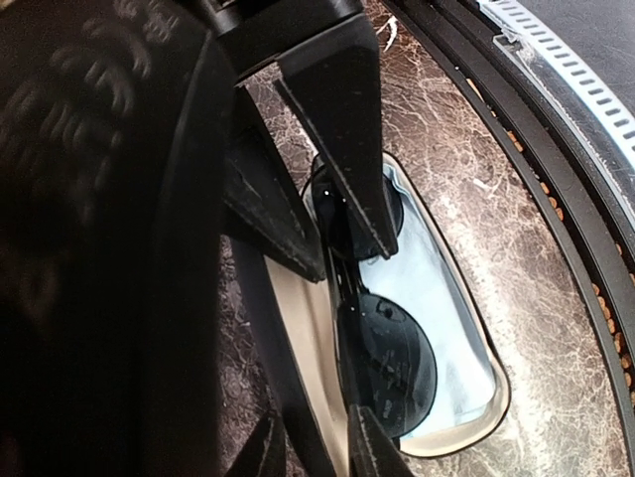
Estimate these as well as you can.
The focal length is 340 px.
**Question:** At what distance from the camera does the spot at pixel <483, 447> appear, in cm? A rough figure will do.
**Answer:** 13

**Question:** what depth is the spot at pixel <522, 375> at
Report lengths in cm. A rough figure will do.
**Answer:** 14

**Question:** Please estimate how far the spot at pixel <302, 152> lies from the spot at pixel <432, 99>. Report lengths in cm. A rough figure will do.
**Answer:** 10

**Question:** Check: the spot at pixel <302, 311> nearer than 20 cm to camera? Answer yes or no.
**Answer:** Yes.

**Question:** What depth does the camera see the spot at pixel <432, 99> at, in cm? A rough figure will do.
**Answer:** 21

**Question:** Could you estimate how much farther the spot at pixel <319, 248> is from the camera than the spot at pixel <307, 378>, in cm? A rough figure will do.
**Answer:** 3

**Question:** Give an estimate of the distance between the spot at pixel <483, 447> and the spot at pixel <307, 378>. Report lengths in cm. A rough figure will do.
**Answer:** 10

